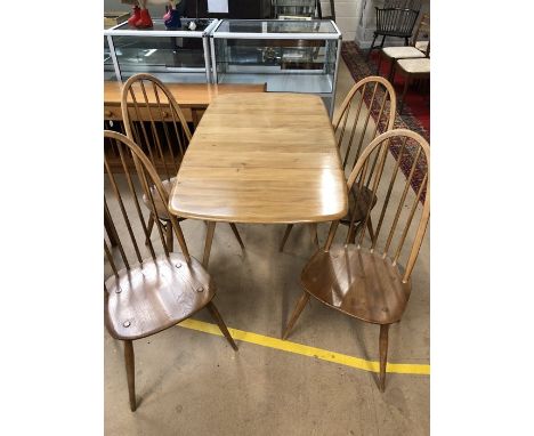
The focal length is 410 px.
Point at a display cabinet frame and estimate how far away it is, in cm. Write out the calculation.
Pixel: (280, 37)
Edges: (210, 35), (339, 61)
Size in pixels = √((339 - 210)² + (61 - 35)²) = 132 px
Real size ≈ 99.1 cm
Distance = focal length · real size / size in pixels = 410 · 99.1 / 132 = 307.8 cm
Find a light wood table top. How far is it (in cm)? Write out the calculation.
Pixel: (263, 163)
Edges: (178, 172), (338, 154)
Size in pixels = √((338 - 178)² + (172 - 154)²) = 161 px
Real size ≈ 73.6 cm
Distance = focal length · real size / size in pixels = 410 · 73.6 / 161 = 187.4 cm
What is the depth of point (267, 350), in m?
2.102
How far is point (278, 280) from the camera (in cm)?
246.1
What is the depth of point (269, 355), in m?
2.083
